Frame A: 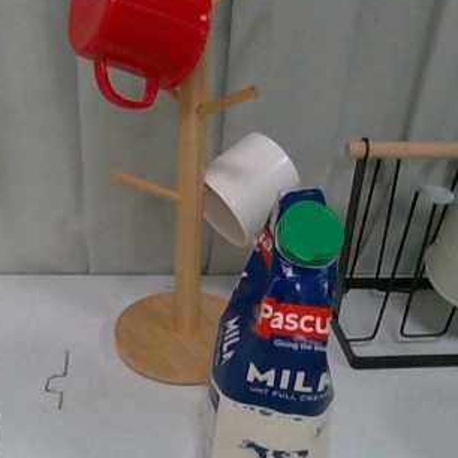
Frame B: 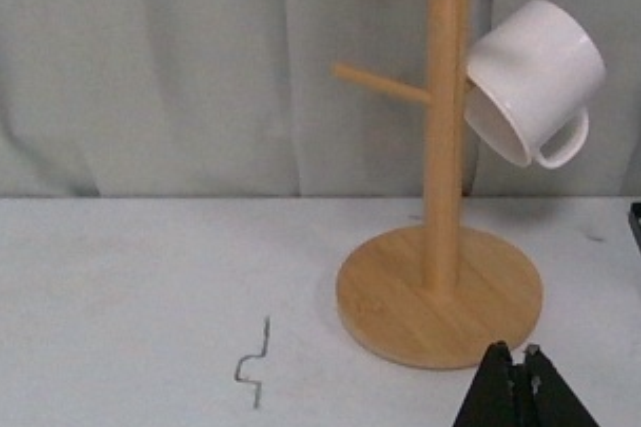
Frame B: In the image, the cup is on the right.
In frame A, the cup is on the left.
